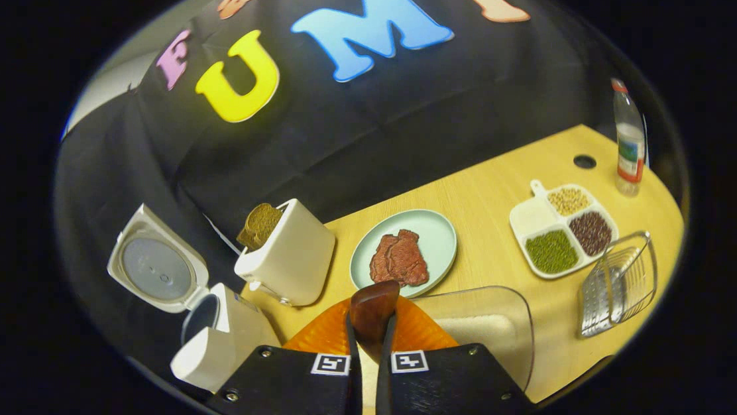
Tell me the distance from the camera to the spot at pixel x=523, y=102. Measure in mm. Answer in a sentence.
The range from the camera to the spot at pixel x=523, y=102 is 413 mm.

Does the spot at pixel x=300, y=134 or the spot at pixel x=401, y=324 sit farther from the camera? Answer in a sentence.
From the camera's viewpoint, the farther of the spot at pixel x=300, y=134 and the spot at pixel x=401, y=324 is the spot at pixel x=300, y=134.

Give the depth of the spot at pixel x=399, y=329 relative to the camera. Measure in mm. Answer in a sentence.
The distance from the camera to the spot at pixel x=399, y=329 is 93 mm.

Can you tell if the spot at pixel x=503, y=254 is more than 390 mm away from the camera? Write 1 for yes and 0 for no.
0

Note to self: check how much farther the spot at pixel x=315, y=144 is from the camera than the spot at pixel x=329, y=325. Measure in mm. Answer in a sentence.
The spot at pixel x=315, y=144 is more remote from the camera than the spot at pixel x=329, y=325 by 489 mm.

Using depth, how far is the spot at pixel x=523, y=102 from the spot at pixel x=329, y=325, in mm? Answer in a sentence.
Measured point to point, the spot at pixel x=523, y=102 and the spot at pixel x=329, y=325 are 691 mm apart.

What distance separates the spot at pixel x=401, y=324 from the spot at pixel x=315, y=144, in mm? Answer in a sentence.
distance from the spot at pixel x=401, y=324 to the spot at pixel x=315, y=144 is roughly 590 mm

